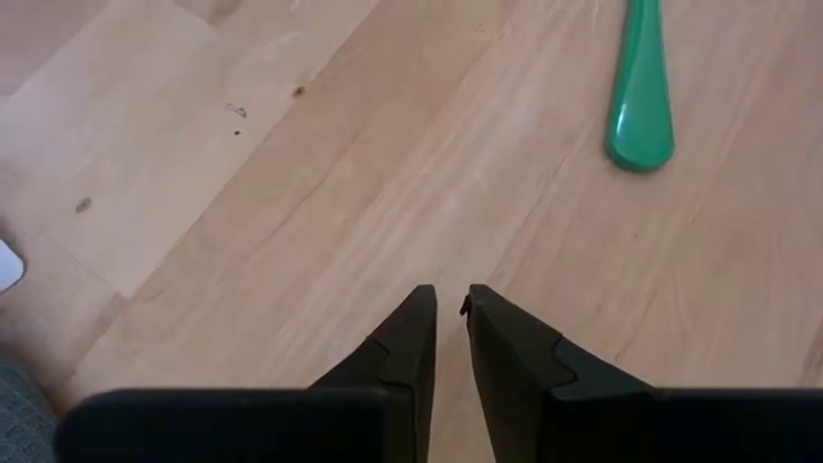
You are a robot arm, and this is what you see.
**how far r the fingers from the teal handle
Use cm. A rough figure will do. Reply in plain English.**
Estimated at 10 cm.

